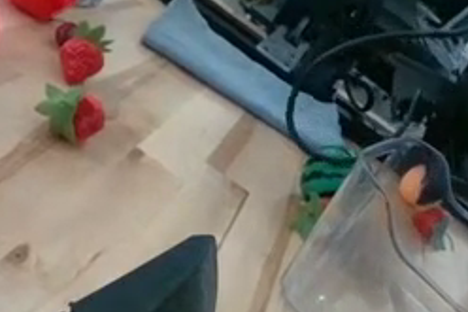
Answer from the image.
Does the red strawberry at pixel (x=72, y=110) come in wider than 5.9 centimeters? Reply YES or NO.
NO
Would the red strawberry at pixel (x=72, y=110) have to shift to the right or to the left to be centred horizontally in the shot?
Right
